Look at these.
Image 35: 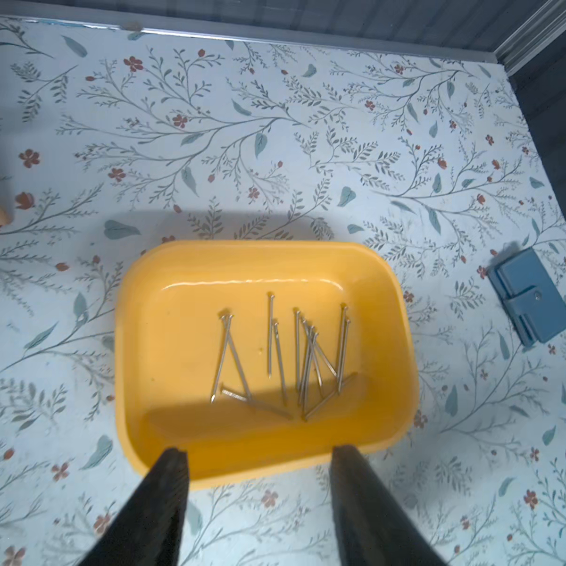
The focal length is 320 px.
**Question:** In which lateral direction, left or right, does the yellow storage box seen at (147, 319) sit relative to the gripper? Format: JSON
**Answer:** {"estimate": "left"}

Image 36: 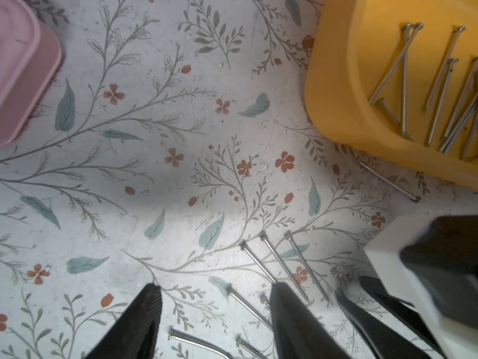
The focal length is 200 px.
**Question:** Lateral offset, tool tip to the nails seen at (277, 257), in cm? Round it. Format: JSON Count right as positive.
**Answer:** {"right_cm": 5}

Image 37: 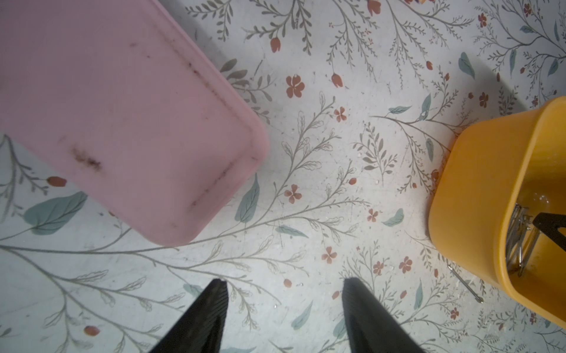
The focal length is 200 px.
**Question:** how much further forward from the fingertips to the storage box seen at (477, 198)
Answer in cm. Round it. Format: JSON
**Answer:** {"estimate_cm": 8}

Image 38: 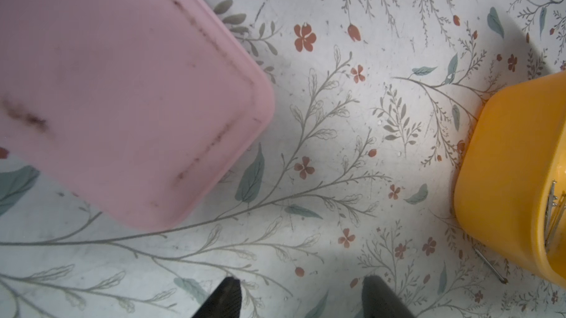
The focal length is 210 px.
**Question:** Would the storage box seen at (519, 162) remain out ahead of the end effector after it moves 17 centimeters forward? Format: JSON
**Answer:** {"estimate": false}

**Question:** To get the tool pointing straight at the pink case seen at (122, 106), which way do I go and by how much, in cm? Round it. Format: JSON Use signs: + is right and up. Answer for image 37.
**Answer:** {"right_cm": -8, "up_cm": 7}

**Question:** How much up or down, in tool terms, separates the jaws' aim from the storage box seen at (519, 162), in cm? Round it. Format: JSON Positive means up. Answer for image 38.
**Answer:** {"up_cm": 2}

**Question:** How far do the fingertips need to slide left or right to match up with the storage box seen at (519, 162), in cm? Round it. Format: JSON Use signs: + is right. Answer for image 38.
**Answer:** {"right_cm": 16}

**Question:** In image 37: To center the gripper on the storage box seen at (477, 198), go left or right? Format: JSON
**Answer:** {"estimate": "right"}

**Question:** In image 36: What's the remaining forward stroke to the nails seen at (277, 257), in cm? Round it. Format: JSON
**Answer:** {"estimate_cm": 6}

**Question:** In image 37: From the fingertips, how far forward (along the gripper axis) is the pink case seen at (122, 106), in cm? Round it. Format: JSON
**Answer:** {"estimate_cm": 4}

